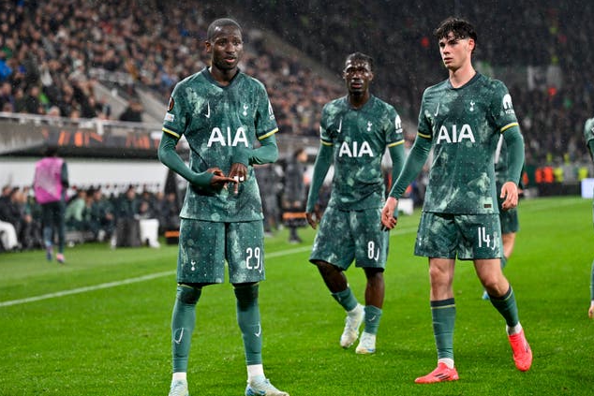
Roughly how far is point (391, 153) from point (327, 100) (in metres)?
34.2

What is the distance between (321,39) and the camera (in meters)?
48.7

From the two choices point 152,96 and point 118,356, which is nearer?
point 118,356

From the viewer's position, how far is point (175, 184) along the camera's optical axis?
23594 millimetres

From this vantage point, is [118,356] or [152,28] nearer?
[118,356]

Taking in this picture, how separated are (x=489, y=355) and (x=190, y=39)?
30.9 metres

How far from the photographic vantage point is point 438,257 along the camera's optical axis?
20.7 feet

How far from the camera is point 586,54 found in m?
48.8

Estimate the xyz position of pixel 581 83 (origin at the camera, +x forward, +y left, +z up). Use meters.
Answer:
(48.28, -13.86, 5.57)

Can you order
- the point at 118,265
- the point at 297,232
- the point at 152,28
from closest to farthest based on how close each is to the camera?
the point at 118,265 < the point at 297,232 < the point at 152,28

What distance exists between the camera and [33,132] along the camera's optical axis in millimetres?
20813

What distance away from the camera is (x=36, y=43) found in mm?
24984

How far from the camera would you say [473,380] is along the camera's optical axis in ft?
20.5

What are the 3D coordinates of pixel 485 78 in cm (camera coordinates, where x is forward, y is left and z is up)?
(634, -121, 77)

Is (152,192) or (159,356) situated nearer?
(159,356)

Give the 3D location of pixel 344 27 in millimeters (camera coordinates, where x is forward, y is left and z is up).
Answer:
(47469, -2268, 8172)

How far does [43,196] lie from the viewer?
56.9 ft

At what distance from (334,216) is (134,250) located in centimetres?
1256

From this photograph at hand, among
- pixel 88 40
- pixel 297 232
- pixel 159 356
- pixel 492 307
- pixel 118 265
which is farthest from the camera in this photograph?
pixel 88 40

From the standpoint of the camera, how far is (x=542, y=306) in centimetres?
991

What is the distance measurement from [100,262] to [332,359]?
34.5 ft

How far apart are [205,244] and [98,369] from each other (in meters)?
1.91

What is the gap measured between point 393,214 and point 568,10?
4415 centimetres
